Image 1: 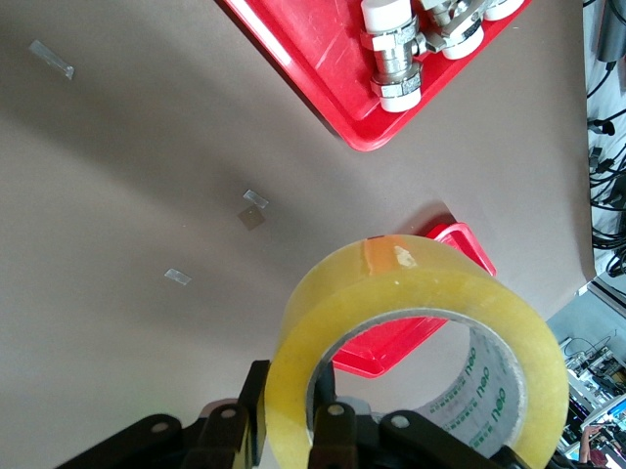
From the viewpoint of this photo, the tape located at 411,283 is 124 millimeters away.
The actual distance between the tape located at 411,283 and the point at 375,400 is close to 909 millimeters.
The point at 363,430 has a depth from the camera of 114 millimeters.
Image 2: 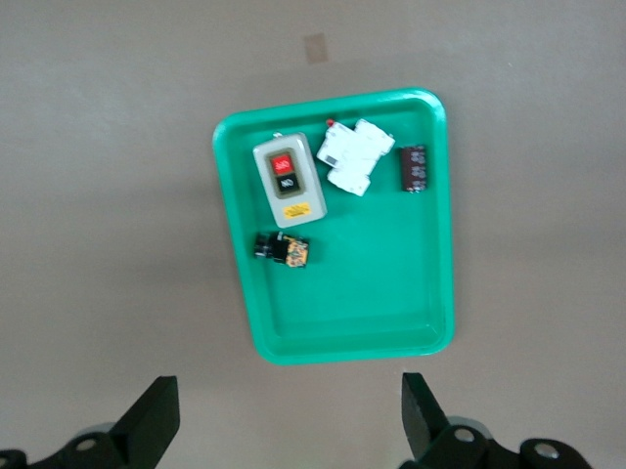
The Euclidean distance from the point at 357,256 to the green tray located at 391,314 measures 96 millimeters.
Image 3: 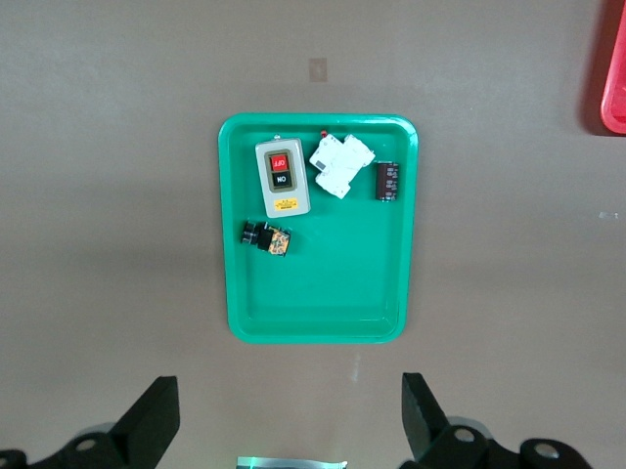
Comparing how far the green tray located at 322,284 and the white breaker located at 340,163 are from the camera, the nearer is the white breaker.
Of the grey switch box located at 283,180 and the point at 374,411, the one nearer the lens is the grey switch box located at 283,180.
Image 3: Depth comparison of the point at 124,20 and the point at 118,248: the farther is the point at 118,248.
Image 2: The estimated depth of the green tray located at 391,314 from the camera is 514 millimeters.
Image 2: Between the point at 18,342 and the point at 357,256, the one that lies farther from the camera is the point at 18,342.
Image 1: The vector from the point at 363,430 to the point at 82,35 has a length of 315 millimeters.
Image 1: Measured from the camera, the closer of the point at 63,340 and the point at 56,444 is the point at 63,340.
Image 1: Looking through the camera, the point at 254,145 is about 381 millimeters away.
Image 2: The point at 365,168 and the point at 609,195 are 295 millimeters apart.
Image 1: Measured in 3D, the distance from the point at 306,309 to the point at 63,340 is 423 millimeters.
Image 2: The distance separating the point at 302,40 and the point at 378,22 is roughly 84 millimeters.
